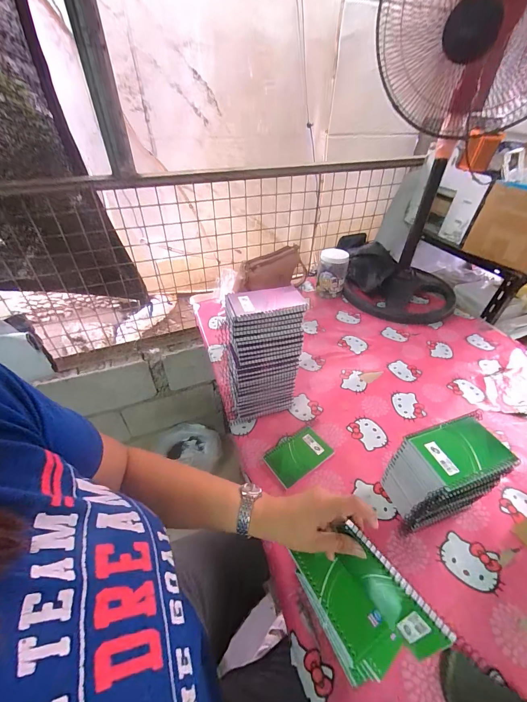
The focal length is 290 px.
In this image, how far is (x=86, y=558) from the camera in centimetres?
21.4

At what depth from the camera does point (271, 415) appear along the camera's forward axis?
68.5cm

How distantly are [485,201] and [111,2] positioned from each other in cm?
163.1

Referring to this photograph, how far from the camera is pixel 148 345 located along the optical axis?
3.760 ft

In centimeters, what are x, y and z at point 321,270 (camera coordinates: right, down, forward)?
(20.6, -28.4, 103.2)

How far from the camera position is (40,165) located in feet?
2.452

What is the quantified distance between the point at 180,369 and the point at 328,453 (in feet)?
2.538

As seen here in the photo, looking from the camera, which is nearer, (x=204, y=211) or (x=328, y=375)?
(x=328, y=375)

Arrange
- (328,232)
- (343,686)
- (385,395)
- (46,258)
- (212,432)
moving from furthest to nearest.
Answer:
(212,432) > (328,232) > (46,258) > (385,395) > (343,686)

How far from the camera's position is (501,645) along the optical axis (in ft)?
1.311

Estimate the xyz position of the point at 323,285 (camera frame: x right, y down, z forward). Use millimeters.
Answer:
(219, -240, 1064)

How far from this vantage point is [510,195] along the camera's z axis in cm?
83.5

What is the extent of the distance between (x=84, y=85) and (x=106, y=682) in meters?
1.842

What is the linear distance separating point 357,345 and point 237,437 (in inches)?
17.97

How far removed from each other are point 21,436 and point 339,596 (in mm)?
400

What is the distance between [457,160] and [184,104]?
135.2 cm

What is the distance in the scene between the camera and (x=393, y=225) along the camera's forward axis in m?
1.209

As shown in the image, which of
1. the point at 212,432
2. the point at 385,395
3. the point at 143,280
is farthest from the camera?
the point at 212,432

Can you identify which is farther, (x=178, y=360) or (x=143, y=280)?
(x=178, y=360)

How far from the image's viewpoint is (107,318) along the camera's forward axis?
101.4 centimetres

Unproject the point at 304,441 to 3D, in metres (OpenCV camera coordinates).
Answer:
(0.088, 0.195, 0.627)

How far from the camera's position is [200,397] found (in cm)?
131.7
